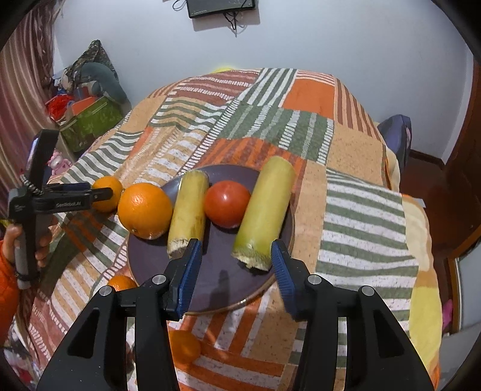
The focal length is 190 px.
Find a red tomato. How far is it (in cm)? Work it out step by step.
Pixel: (226, 200)
Opposite edges: (217, 225), (233, 181)
Size in pixels = √((233 − 217)² + (225 − 181)²) = 47 px
Real size ≈ 4.7 cm
Distance = focal length × real size ÷ size in pixels = 190 × 4.7 ÷ 47 = 19.0 cm
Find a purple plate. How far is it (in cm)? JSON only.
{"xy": [226, 285], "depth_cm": 15.4}
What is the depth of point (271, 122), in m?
0.320
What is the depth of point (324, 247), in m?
0.169
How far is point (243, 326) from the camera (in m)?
0.134
